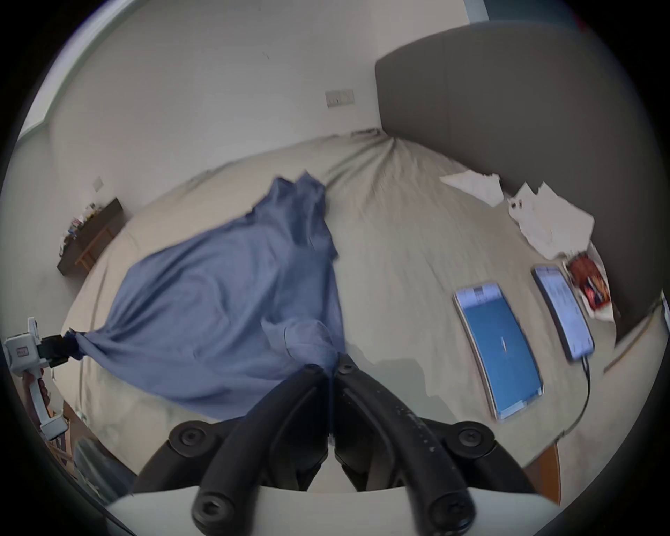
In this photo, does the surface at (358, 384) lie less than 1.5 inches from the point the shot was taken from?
no

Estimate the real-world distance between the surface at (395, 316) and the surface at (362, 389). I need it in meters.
0.159 meters

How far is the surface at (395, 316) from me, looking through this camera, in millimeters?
218 millimeters

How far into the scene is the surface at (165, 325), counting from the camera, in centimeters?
24.1 centimeters

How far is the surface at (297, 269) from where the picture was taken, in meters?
0.265 meters

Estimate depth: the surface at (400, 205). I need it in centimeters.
37.4 centimeters

